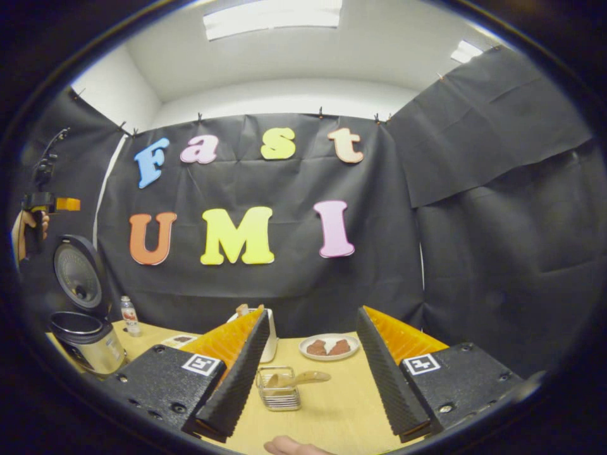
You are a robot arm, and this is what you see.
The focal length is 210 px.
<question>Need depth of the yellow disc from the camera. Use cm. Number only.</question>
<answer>not in this picture</answer>
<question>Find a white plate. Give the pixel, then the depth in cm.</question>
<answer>(328, 346), 57.2 centimeters</answer>
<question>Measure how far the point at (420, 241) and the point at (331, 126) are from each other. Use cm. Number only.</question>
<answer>94.6</answer>
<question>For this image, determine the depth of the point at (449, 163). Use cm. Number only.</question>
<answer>73.3</answer>
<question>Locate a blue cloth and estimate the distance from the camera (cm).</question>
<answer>can't see any blue cloth</answer>
